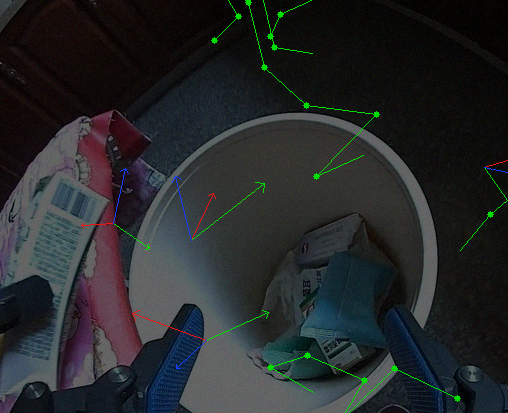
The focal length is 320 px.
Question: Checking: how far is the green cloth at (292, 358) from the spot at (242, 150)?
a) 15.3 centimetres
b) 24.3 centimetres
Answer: b

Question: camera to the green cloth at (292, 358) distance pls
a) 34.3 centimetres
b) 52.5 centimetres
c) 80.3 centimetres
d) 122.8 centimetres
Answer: a

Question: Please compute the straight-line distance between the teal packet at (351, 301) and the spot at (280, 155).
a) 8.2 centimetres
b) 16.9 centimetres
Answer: b

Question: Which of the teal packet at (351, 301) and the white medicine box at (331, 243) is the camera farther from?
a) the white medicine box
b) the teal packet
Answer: a

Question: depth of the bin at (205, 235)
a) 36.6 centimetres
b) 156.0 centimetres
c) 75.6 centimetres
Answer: a

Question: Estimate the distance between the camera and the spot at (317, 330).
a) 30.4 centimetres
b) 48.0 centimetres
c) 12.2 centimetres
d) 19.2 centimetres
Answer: a

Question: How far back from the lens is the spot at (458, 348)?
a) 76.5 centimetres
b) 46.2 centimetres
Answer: b

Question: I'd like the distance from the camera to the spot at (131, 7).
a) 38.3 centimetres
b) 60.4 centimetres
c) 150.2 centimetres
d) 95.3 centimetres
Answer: d

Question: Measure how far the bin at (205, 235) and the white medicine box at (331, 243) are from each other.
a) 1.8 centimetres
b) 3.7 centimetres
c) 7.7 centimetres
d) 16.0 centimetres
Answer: d

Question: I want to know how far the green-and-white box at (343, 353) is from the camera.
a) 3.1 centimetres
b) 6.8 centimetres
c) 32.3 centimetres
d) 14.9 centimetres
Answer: c

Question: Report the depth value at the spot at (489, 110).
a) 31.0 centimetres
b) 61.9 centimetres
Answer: b

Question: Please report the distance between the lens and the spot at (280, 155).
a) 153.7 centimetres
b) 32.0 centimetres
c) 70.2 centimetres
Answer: b

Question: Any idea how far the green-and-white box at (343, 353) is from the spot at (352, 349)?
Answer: 1.1 centimetres

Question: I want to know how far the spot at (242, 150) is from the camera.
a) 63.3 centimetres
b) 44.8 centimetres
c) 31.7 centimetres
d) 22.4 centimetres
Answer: c

